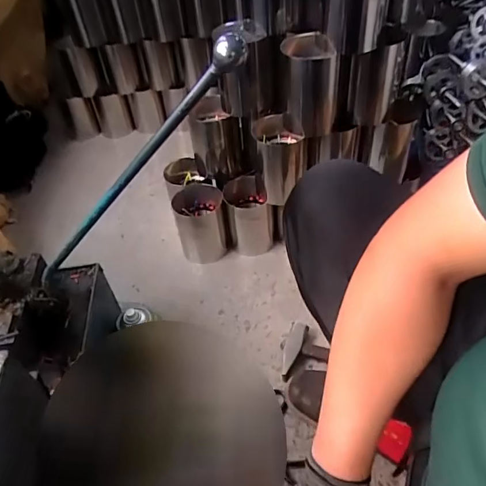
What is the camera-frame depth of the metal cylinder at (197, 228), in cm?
111.0
